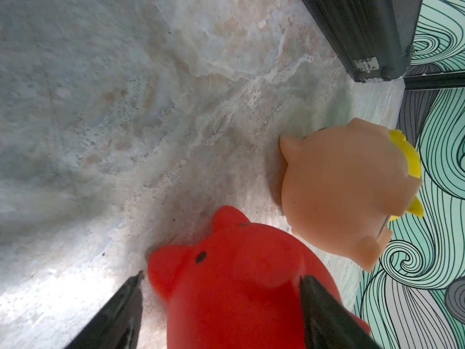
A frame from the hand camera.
Q1. How much more must the gripper move forward for its fingers to be level with the peach-pink piggy bank seen at (349, 184)? Report lengths in cm.
A1. Around 7.9 cm

Q2. Determine whether the gripper is lined up with the peach-pink piggy bank seen at (349, 184) to a tolerance of 4 cm. Return a boolean.
A2. False

Q3. How far must the fingertips go to be at the red piggy bank seen at (225, 283)? Report lengths in cm.
A3. Around 0.3 cm

